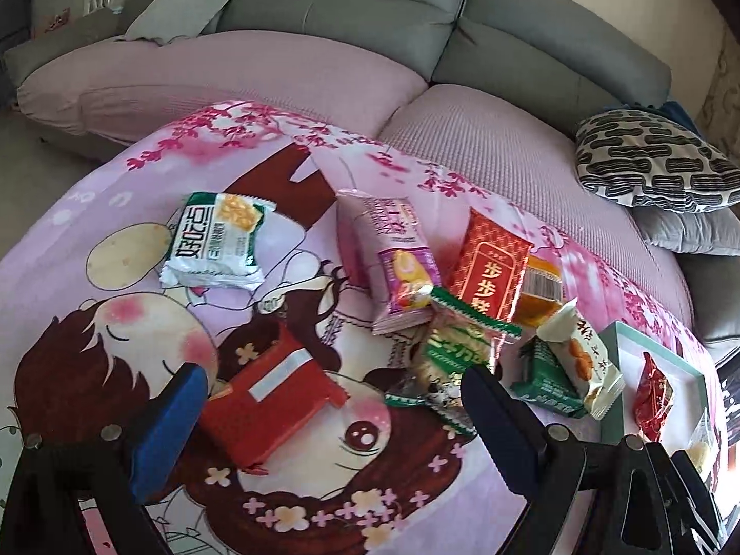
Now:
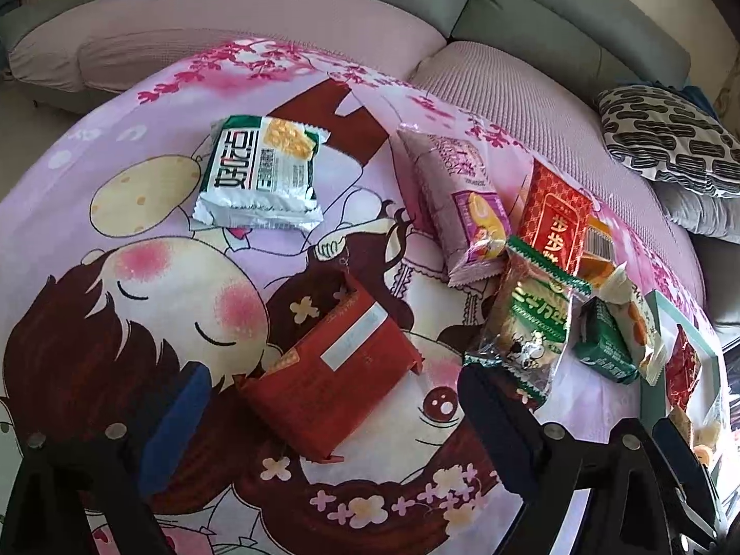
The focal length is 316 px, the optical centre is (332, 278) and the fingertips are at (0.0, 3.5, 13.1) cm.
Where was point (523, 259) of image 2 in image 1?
[446, 308]
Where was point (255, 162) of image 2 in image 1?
[208, 235]
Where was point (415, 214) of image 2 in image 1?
[351, 271]
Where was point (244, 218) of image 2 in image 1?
[200, 280]
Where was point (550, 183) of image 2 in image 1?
[484, 232]
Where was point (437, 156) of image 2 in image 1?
[368, 219]
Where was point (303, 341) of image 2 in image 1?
[236, 377]
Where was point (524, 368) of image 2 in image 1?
[444, 407]
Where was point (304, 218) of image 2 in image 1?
[245, 281]
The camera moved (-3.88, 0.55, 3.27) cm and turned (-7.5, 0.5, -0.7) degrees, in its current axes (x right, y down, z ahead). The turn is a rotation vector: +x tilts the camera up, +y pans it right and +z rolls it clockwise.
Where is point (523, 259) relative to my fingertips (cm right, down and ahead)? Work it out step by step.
Same point in image 1: (446, 308)
Lens distortion: too large to triangulate
Estimated depth: about 14.9 cm
Right of the camera: about 10.5 cm
Down from the camera: about -1.0 cm
Offset = (right, down, depth) - fingertips = (10.5, -1.0, 14.9) - (0.0, 3.5, 13.1) = (10.5, -4.5, 1.8) cm
Between the fingers? no
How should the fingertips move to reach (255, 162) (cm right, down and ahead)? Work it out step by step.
Same point in image 1: (208, 235)
Lens distortion: too large to triangulate
Estimated depth: about 14.1 cm
Right of the camera: about -3.7 cm
Down from the camera: about -5.6 cm
Offset = (right, down, depth) - fingertips = (-3.7, -5.6, 14.1) - (0.0, 3.5, 13.1) = (-3.7, -9.1, 1.0) cm
Between the fingers? no
